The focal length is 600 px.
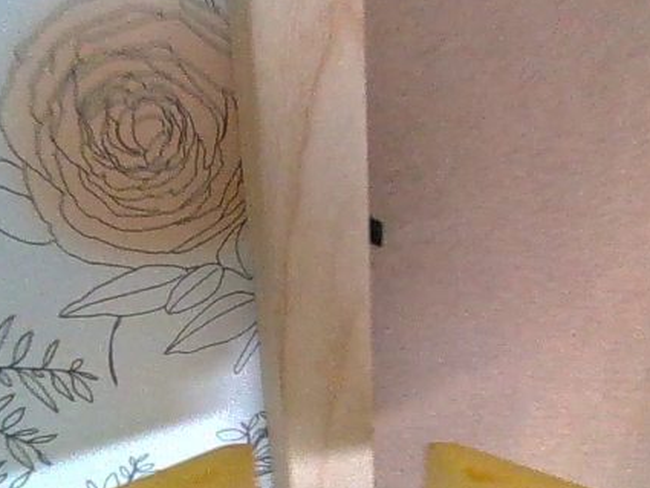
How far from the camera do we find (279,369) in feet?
0.30

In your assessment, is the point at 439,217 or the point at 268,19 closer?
the point at 268,19

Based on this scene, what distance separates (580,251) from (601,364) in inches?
1.12

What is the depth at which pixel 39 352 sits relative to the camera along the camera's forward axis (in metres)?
0.09

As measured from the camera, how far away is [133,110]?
0.09m

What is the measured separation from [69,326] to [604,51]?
0.339ft

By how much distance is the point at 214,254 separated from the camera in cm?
9.6

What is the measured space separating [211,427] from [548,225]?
73 millimetres

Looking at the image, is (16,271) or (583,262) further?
(583,262)

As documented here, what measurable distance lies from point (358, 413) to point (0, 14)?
0.250 ft

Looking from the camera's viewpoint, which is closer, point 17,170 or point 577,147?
point 17,170

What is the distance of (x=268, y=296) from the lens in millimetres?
91

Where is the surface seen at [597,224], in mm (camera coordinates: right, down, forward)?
(54, -4, 118)

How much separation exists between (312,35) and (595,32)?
58mm

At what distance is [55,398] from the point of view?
0.310 feet

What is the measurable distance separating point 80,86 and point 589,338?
0.11 m

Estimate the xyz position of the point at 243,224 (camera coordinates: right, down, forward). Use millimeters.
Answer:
(-13, -3, 96)

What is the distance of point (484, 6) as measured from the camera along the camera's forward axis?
9.8cm

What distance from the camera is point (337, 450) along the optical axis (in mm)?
97

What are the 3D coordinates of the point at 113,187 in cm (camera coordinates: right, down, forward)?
(-3.1, -0.8, 8.8)

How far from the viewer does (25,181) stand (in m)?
0.08
